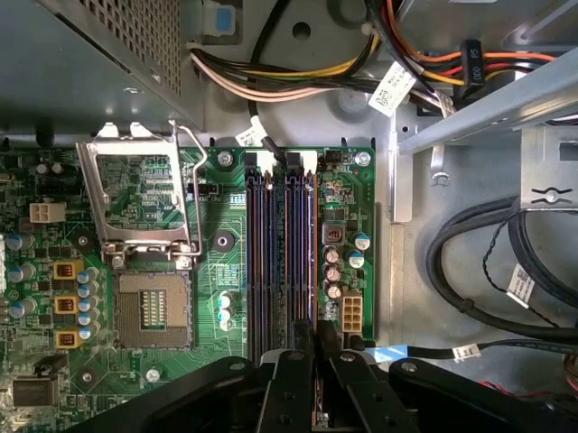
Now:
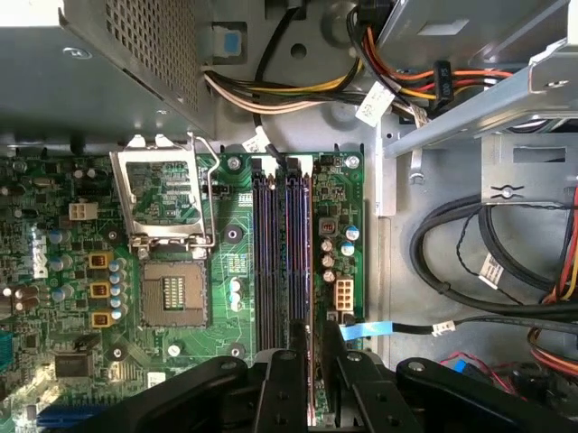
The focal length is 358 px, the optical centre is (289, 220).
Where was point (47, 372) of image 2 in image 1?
[3, 399]
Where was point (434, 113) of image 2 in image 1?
[461, 102]
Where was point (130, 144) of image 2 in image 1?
[100, 134]
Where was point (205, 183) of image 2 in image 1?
[191, 181]
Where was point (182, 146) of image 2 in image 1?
[164, 137]
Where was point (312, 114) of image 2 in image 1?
[317, 103]
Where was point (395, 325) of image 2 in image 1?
[410, 349]
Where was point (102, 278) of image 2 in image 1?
[69, 290]
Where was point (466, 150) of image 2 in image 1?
[494, 147]
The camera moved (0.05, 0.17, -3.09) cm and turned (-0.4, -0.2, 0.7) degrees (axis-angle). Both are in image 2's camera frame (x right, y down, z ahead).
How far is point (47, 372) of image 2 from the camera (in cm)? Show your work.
Same point in image 1: (3, 399)
Lens distortion: small
With the camera's turn undone = (3, 399) rotated by (0.4, 0.2, -0.7) degrees = (8, 399)
Shift in x = 8 - 47 = -39 px
Pixels from centre = 8 - 289 = -281 px
Depth = (focal length · move right - pixels from centre · move ahead) / shift = (358 · 0.05 - (-281) · (-3.09)) / (-39) = (17.9 - 868.29) / (-39) = -850.39 / (-39) = 21.8 cm
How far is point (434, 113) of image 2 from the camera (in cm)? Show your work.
Same point in image 1: (461, 102)
Lens distortion: small
With the camera's turn undone = (461, 102) rotated by (0.4, 0.2, -0.7) degrees = (461, 97)
Shift in x = 461 - 434 = 27 px
Pixels from centre = 461 - 289 = 172 px
Depth = (focal length · move right - pixels from centre · move ahead) / shift = (358 · 0.05 - 172 · (-3.09)) / 27 = (17.9 - (-531.48)) / 27 = 549.38 / 27 = 20.3 cm
